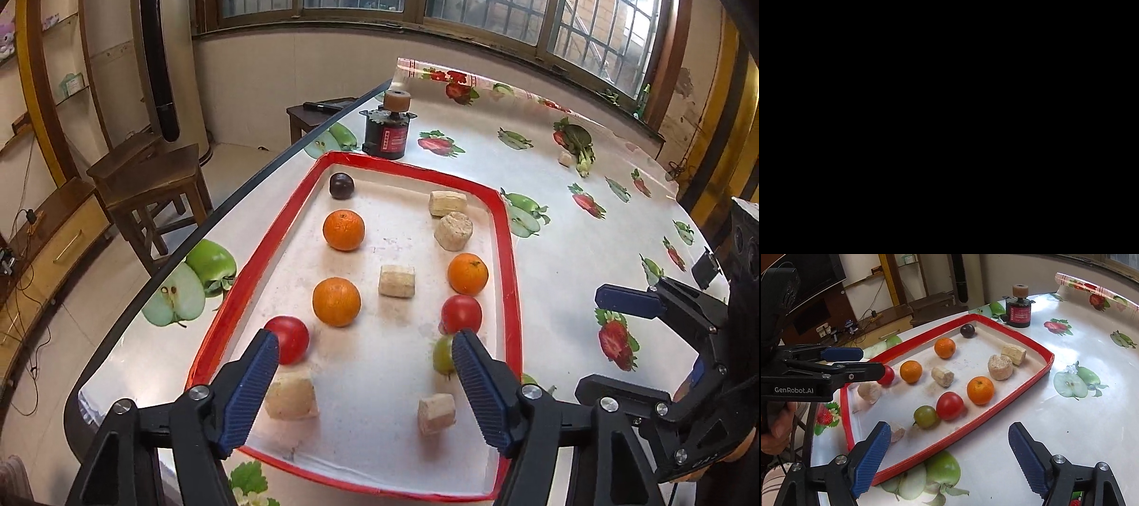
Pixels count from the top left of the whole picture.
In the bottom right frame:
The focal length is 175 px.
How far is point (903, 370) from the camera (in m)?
0.257
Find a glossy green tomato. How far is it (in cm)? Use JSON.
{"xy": [925, 416], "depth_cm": 19.6}
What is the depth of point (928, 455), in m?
0.165
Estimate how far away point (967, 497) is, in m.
0.139
